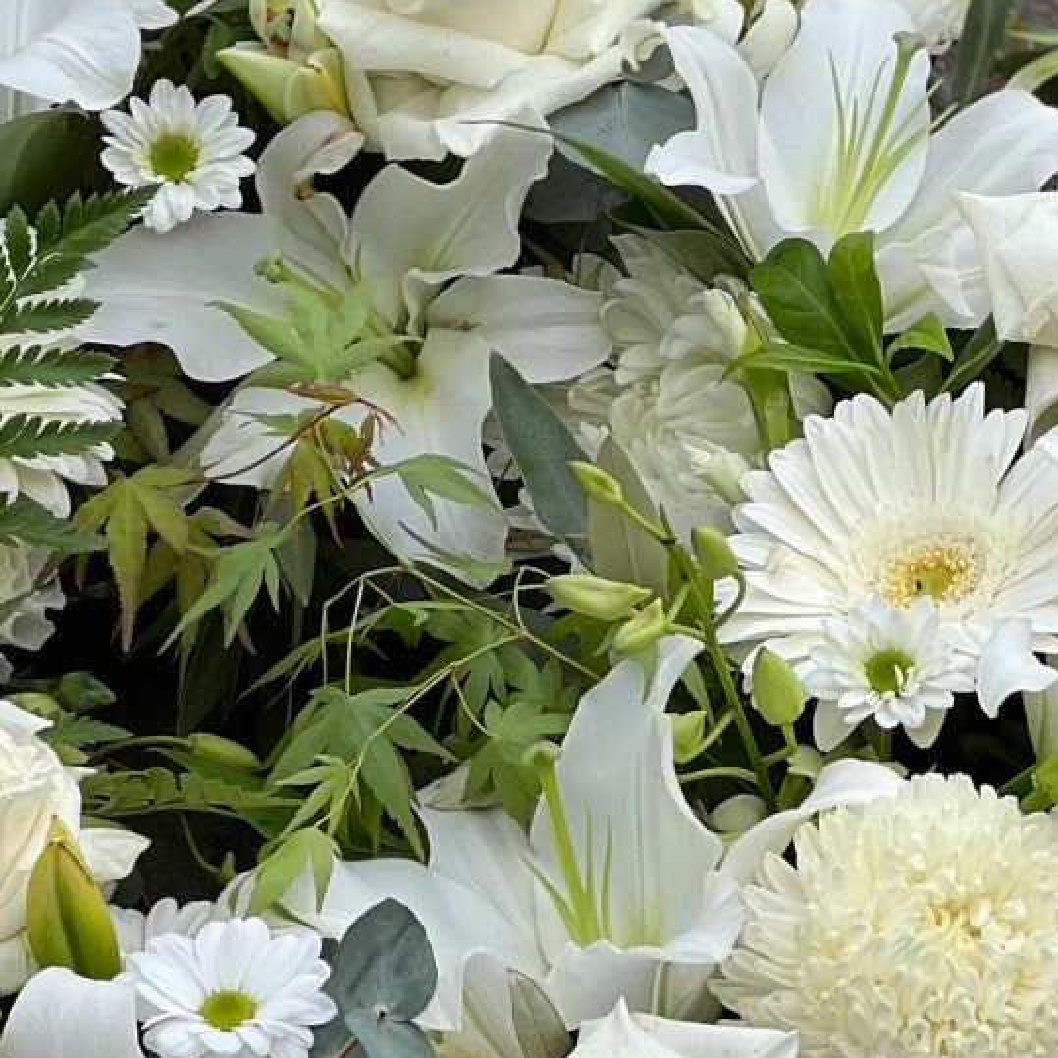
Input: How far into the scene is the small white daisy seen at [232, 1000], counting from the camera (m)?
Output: It's 0.962m away.
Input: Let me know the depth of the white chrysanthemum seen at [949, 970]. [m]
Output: About 0.975m from the camera.
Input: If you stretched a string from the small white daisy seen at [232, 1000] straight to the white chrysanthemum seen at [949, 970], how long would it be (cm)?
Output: Best guess: 16.3cm.
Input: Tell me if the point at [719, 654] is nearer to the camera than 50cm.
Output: No
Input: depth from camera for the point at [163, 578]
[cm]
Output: 108.5cm or so.
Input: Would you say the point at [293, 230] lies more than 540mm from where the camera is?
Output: Yes
